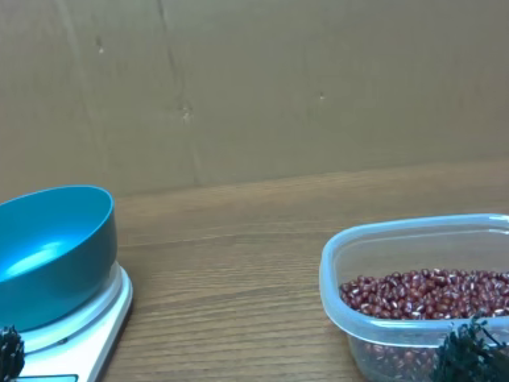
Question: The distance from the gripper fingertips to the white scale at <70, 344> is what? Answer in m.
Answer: 0.298 m

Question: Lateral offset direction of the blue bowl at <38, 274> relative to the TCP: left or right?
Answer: left

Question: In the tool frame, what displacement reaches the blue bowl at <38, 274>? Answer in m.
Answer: 0.144 m to the left / 0.112 m down / 0.188 m forward

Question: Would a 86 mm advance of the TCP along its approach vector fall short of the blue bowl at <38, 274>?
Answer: yes

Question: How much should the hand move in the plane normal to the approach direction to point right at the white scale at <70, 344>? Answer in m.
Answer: 0.133 m to the left / 0.184 m down

